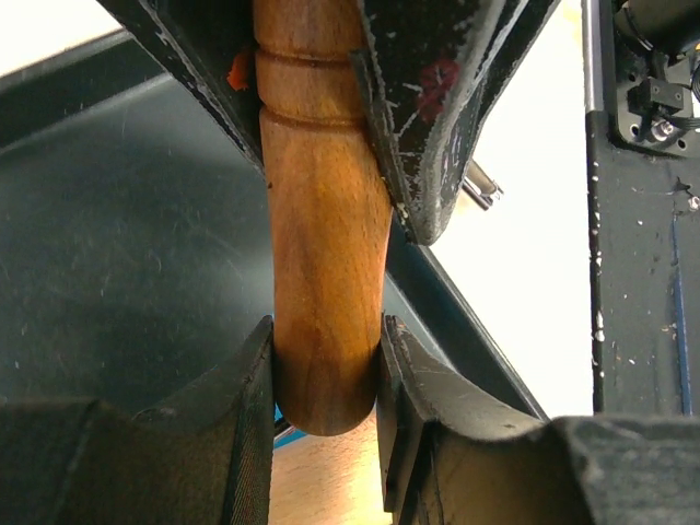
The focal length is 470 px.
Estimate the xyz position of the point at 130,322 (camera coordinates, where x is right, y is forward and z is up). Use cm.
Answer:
(-9.6, 20.3, -2.6)

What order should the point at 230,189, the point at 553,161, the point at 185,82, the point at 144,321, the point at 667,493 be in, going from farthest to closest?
1. the point at 553,161
2. the point at 230,189
3. the point at 144,321
4. the point at 185,82
5. the point at 667,493

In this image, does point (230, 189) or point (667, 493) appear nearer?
point (667, 493)

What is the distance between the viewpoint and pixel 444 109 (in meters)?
0.065

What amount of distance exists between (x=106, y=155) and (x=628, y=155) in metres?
0.321

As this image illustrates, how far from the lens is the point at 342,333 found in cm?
11.0

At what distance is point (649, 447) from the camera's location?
3.4cm

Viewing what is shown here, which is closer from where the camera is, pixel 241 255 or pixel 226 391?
pixel 226 391

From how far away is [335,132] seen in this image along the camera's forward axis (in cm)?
8.6

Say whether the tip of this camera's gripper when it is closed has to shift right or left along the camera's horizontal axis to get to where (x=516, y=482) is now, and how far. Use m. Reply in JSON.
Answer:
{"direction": "right", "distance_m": 0.022}

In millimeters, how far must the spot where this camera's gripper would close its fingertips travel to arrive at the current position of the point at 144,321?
103

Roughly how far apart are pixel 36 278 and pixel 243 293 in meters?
0.087

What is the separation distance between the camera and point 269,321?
0.451ft

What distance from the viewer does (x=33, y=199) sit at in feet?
0.655

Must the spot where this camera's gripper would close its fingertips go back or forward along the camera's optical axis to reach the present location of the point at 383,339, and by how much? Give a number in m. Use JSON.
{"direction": "back", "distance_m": 0.022}

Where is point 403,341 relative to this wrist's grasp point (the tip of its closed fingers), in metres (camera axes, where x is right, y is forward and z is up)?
(0.019, -0.026, -0.001)

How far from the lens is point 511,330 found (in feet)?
0.878

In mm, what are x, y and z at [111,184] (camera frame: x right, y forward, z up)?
(-110, 212, 36)

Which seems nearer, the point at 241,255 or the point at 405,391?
the point at 405,391

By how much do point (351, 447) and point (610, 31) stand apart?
329mm

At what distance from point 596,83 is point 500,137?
98 millimetres

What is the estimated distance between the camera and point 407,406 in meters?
0.094

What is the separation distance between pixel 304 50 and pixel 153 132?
171 millimetres

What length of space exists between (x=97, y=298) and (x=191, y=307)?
4.0 cm

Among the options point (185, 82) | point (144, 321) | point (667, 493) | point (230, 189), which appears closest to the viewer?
point (667, 493)

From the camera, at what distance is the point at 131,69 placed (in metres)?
0.215

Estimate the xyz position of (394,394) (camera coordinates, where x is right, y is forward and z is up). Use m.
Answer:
(0.010, 0.107, -0.030)
